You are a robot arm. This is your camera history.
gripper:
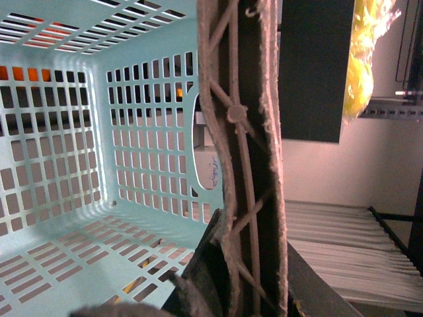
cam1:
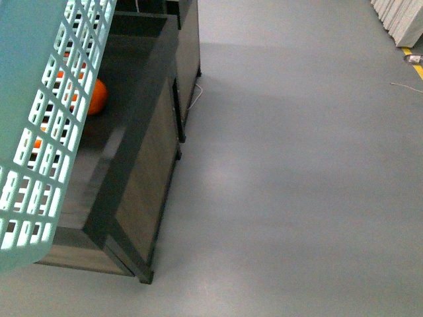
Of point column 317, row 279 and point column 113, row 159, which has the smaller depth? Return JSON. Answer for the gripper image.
{"value": "point column 317, row 279"}

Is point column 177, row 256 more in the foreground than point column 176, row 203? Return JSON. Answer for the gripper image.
{"value": true}

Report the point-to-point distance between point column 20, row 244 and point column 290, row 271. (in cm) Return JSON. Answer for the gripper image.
{"value_cm": 32.7}

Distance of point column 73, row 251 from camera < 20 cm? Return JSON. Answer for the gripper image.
{"value": false}

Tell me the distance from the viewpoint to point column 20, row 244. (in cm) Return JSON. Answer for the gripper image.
{"value_cm": 29.1}

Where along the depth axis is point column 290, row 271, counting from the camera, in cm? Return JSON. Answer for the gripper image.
{"value_cm": 7.1}

